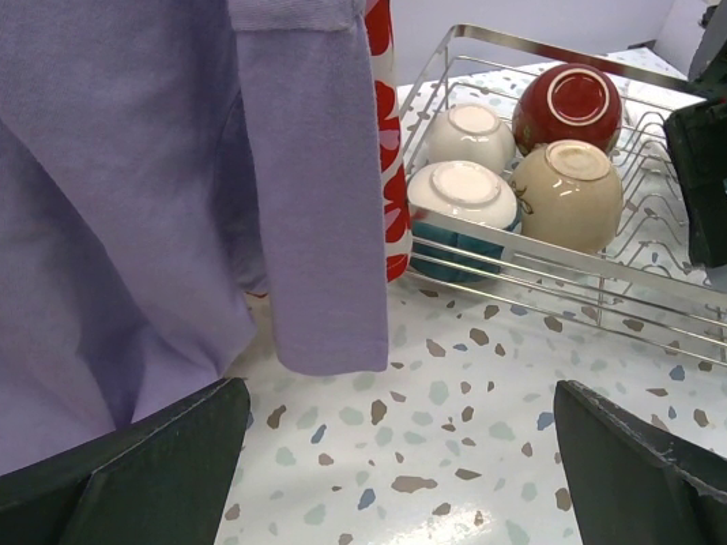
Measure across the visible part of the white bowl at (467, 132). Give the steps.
True size ~ 8.9 cm
Opposite edges: (429, 129), (514, 143)
Size in pixels = sqrt((514 - 429)**2 + (143 - 129)**2) = 86 px
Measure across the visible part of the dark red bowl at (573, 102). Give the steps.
True size ~ 10.3 cm
Opposite edges: (516, 110), (621, 108)
Size in pixels = sqrt((621 - 516)**2 + (110 - 108)**2) = 105 px
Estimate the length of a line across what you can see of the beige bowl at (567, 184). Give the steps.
True size ~ 10.1 cm
Opposite edges: (512, 177), (621, 208)
Size in pixels = sqrt((621 - 512)**2 + (208 - 177)**2) = 113 px
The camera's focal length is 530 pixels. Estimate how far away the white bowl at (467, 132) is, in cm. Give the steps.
Depth = focal length * true size / size in pixels = 530 * 8.9 / 86 = 54.8 cm
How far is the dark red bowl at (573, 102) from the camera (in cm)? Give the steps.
Depth = focal length * true size / size in pixels = 530 * 10.3 / 105 = 52.0 cm
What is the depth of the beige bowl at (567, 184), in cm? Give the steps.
Depth = focal length * true size / size in pixels = 530 * 10.1 / 113 = 47.4 cm
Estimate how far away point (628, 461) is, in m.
0.096
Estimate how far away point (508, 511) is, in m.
0.363
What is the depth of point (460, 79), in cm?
71.7
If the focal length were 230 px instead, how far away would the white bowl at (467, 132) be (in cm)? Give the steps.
Depth = focal length * true size / size in pixels = 230 * 8.9 / 86 = 23.8 cm
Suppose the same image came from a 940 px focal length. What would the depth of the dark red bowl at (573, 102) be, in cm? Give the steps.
Depth = focal length * true size / size in pixels = 940 * 10.3 / 105 = 92.2 cm
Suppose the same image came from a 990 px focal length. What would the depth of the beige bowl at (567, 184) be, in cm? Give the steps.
Depth = focal length * true size / size in pixels = 990 * 10.1 / 113 = 88.5 cm
